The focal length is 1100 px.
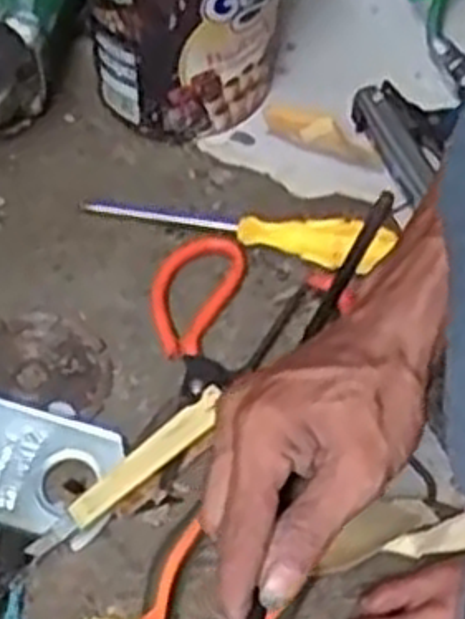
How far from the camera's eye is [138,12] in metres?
0.728

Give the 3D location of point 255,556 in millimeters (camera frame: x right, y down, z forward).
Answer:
(10, 103, 454)

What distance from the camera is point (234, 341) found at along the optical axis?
71.0 centimetres

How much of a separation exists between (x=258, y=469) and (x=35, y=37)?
44.9 cm

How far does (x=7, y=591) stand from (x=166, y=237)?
276 millimetres

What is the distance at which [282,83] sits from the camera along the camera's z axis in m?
0.857

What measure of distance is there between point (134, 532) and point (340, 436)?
8.30 inches

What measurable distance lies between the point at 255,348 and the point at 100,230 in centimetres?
14.4

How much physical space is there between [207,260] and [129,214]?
2.70 inches

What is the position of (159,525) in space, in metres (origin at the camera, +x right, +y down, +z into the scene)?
(-0.042, 0.125, 0.631)

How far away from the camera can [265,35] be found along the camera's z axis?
0.777m

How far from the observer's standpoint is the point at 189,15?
72.9 cm

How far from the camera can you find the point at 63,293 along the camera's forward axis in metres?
0.728

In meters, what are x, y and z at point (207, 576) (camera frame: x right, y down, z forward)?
(-0.014, 0.150, 0.608)

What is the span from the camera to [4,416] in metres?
0.655

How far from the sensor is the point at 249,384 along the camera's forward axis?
479 mm

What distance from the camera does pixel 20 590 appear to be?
23.42 inches
